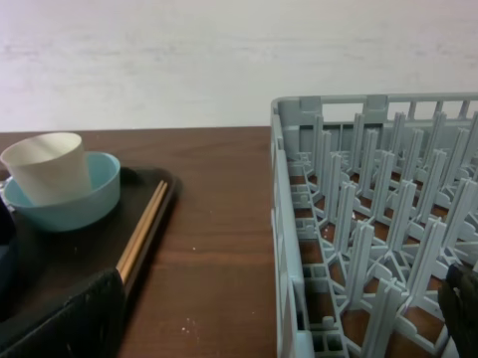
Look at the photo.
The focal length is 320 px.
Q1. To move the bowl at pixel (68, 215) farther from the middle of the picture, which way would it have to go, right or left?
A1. left

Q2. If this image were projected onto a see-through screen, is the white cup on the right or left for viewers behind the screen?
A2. right

